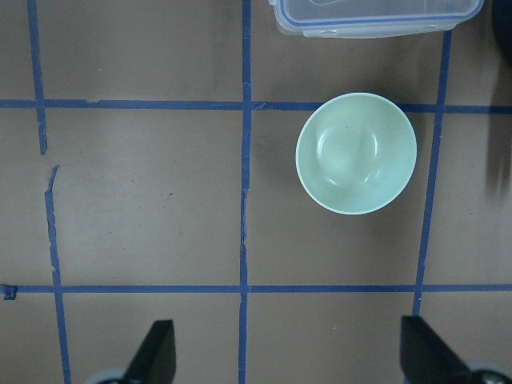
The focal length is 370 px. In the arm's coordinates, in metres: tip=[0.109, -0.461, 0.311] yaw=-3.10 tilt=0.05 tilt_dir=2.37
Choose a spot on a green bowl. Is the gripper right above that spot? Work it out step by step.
Green bowl: pixel (356, 144)
Going straight down, the gripper lands at: (259, 201)
Error right in the picture ~ 0.122 m
Error up in the picture ~ 0.069 m
Picture right, in the arm's axes = (cos(yaw), sin(yaw)) = (cos(-3.10), sin(-3.10)) = (-0.999, -0.042)
Picture up, in the arm's axes = (-sin(yaw), cos(yaw)) = (0.042, -0.999)
Move = error right * picture right + error up * picture up = 0.122 * (-0.999, -0.042) + 0.069 * (0.042, -0.999) = (-0.119, -0.074) m
New position = tip + move = (0.109, -0.461) + (-0.119, -0.074) = (-0.010, -0.535) m
Length of the move = sqrt((-0.119)**2 + (-0.074)**2) = 0.140 m
Lined up (within 0.02 m)? 0.140 >= 0.02, so no
